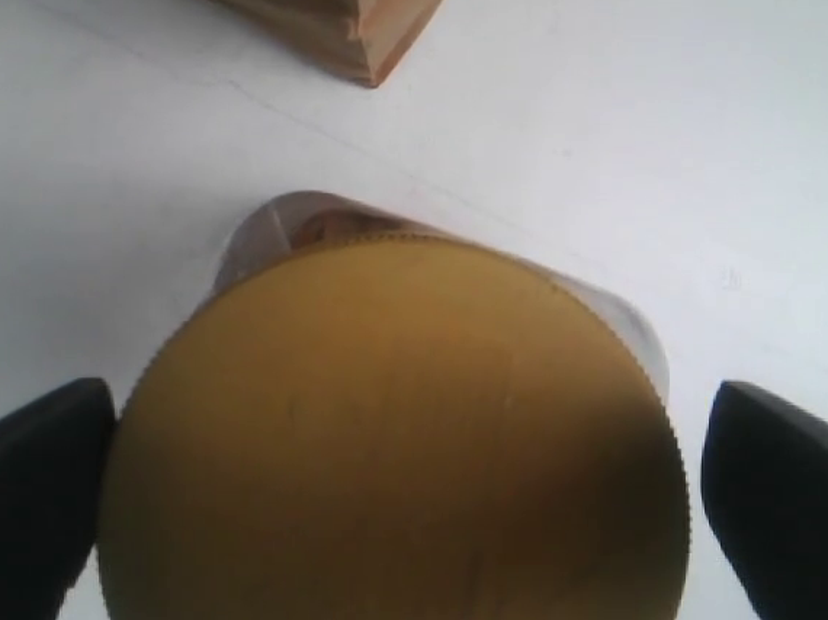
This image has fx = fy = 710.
Prompt: For alignment with the bag at x=352, y=7, how should the TCP move across and up or down in its own frame? Answer in cm. Round it.
Response: Left: 1 centimetre; up: 7 centimetres

Prompt: find the forward offset of the bag at x=352, y=7 from the fingertips along the tool axis
Answer in cm. Round it.
Response: 8 centimetres

